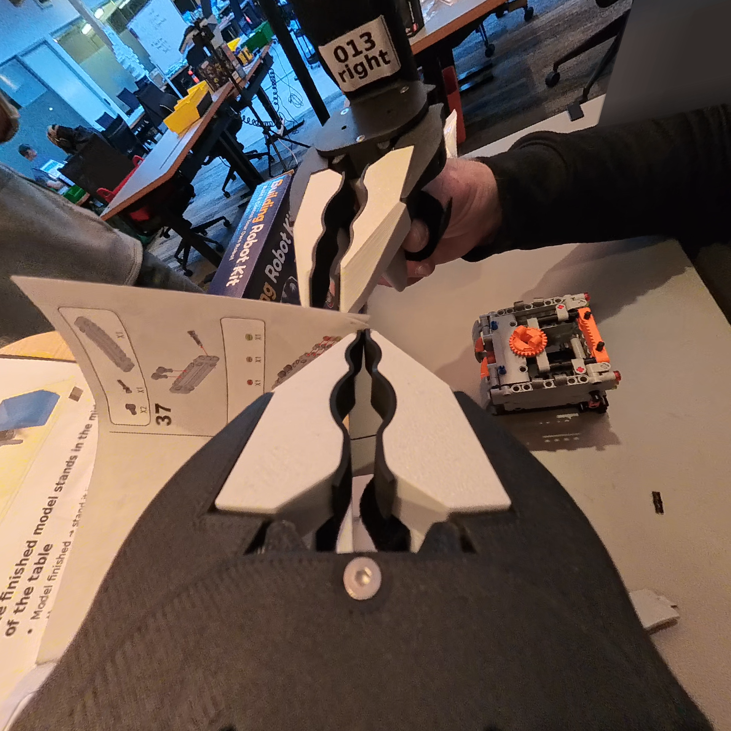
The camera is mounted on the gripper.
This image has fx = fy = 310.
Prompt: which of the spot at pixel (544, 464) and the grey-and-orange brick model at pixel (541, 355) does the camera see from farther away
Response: spot at pixel (544, 464)

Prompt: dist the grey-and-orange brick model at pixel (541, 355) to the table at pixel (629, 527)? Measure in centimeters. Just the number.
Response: 16.1

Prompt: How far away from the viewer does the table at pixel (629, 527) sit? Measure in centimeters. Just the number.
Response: 25.7

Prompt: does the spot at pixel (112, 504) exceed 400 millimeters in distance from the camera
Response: no

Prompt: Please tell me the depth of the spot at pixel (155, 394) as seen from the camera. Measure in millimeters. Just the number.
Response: 157

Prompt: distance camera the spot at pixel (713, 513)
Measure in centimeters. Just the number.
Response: 24.0

